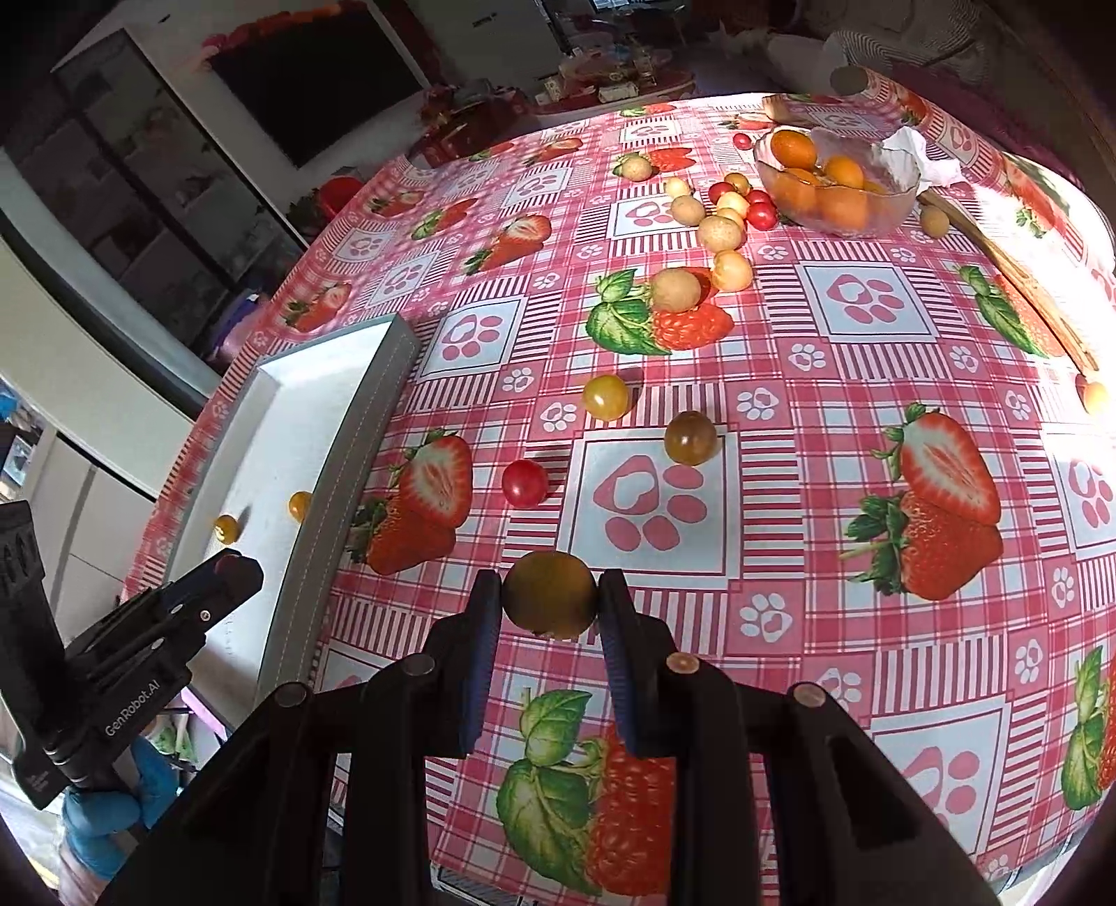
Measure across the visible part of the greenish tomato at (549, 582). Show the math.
Actual size ≈ 2.5 cm
Endpoints: (547, 638), (551, 551)
Apparent size = √((551 - 547)² + (638 - 551)²) = 87 px
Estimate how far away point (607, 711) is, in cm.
14.0
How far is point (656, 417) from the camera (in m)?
0.193
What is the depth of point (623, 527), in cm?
17.4
